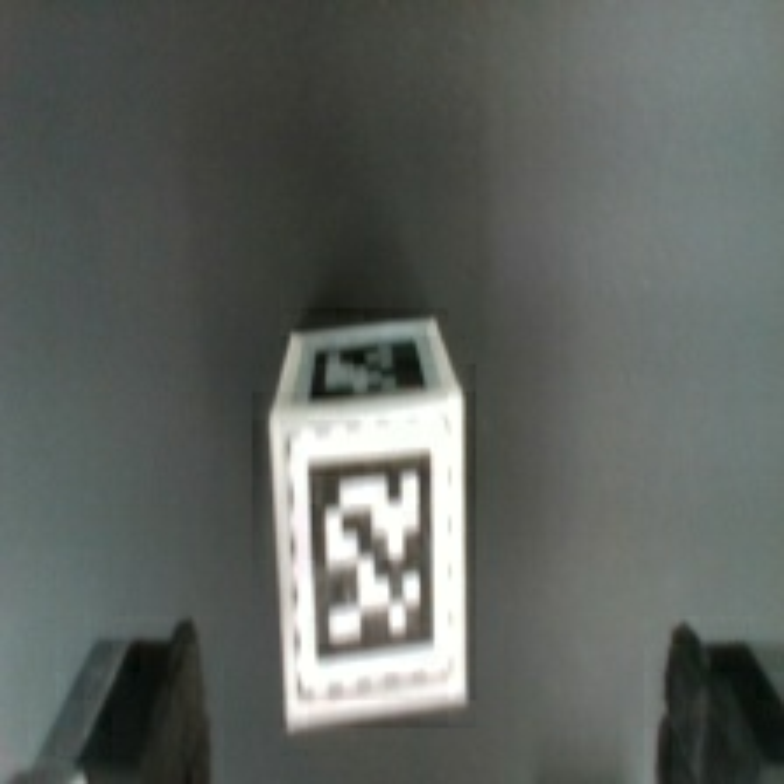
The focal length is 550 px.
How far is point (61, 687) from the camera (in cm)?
12.4
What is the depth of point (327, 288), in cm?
11.5
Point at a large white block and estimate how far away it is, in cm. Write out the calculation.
Pixel: (365, 421)
Edge pixels: (279, 529), (464, 519)
Apparent size = sqrt((464 - 279)**2 + (529 - 519)**2) = 185 px
Actual size ~ 3.0 cm
Distance = focal length * actual size / apparent size = 550 * 3.0 / 185 = 8.9 cm
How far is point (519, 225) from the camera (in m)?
0.116
